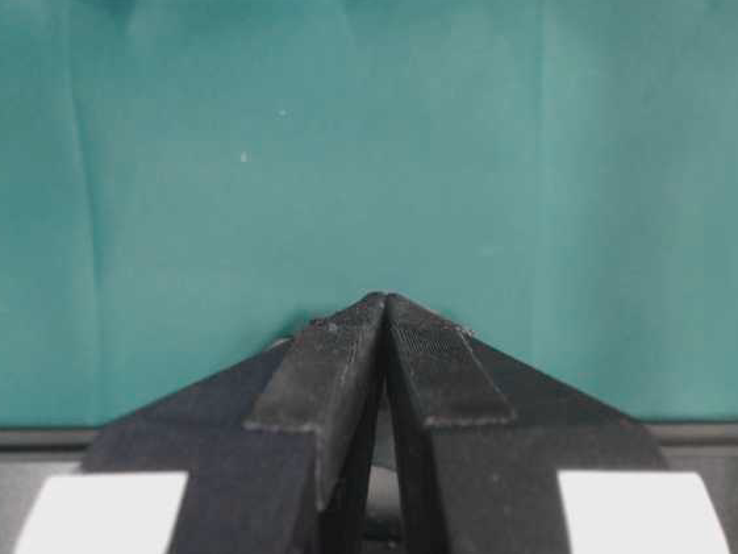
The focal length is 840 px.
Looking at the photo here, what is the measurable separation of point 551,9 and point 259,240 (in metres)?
0.150

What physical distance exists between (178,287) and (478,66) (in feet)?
0.500

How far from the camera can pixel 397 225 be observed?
34.5 cm

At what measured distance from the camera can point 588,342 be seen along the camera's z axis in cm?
35.5

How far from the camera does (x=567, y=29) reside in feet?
1.100

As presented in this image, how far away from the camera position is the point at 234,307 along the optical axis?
350 millimetres

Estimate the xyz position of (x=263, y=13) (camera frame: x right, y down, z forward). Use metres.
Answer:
(-0.042, -0.104, 0.332)

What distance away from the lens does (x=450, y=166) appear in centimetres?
34.2

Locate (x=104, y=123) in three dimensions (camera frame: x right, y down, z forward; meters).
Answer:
(-0.106, -0.062, 0.337)

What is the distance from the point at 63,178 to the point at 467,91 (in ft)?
0.549

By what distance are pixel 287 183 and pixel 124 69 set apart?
7.9 cm

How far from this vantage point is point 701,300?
0.354 m

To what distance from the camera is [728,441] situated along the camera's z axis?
1.218ft

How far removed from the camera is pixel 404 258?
34.7cm

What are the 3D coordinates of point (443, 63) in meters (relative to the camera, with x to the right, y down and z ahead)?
(0.030, -0.085, 0.336)

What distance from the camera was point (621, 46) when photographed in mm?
337

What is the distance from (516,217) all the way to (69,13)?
0.197m

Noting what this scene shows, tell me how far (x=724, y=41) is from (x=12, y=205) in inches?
11.68
